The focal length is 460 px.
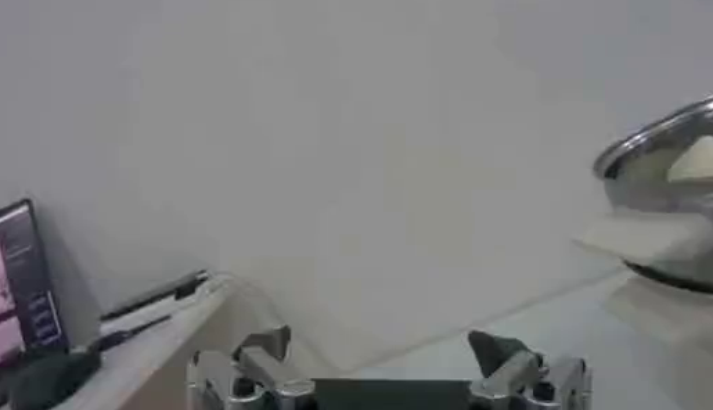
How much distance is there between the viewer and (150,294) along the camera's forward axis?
0.714m

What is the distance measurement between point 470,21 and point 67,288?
0.755 m

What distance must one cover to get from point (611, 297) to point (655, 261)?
0.326ft

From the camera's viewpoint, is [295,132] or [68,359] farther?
[295,132]

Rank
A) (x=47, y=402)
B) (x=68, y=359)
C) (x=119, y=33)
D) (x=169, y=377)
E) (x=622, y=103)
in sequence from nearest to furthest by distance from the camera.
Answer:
(x=47, y=402), (x=68, y=359), (x=622, y=103), (x=119, y=33), (x=169, y=377)

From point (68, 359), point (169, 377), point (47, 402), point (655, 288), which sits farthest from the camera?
point (169, 377)

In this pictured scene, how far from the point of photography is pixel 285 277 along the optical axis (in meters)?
0.714

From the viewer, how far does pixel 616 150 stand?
1.324 ft

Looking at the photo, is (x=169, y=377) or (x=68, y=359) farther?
(x=169, y=377)

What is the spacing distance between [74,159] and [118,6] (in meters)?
0.244

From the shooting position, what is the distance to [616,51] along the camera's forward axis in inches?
23.93

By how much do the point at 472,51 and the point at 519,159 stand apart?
163mm

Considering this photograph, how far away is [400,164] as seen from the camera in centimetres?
66.7

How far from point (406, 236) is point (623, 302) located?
37.6 cm

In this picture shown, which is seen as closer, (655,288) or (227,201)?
(655,288)

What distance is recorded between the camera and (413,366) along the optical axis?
0.654 metres

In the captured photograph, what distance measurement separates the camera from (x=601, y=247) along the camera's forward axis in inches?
11.58

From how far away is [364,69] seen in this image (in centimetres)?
65.0

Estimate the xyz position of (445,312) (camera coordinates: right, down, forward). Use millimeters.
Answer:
(136, 165, 694)

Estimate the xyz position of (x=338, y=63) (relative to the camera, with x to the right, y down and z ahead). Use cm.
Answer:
(-2.5, -20.0, 65.3)

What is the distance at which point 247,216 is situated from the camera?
705 mm

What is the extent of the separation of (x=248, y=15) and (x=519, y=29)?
37.6cm

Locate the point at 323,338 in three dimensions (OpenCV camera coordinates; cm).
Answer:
(-5.3, 21.4, 72.3)
